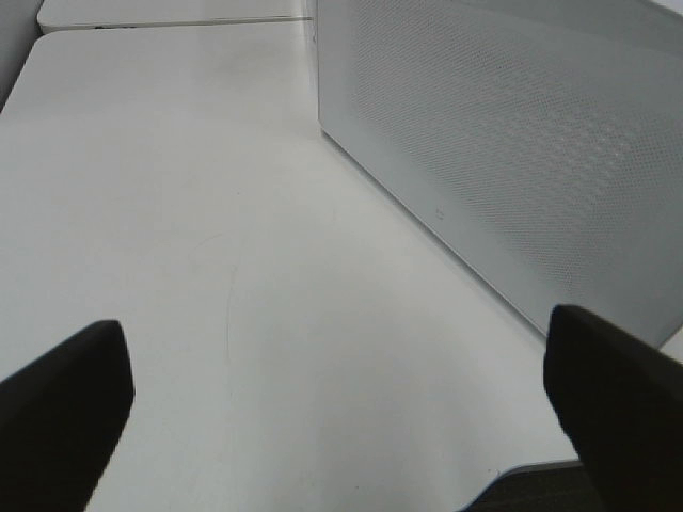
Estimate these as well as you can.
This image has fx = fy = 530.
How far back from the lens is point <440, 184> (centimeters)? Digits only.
41.3
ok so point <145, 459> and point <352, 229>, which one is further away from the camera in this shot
point <352, 229>
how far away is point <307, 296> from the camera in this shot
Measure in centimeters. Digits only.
42.2
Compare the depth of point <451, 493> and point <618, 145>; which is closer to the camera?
point <618, 145>
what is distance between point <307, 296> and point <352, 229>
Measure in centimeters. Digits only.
7.9
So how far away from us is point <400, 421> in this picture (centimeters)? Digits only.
35.8
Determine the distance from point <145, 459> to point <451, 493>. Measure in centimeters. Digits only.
19.6
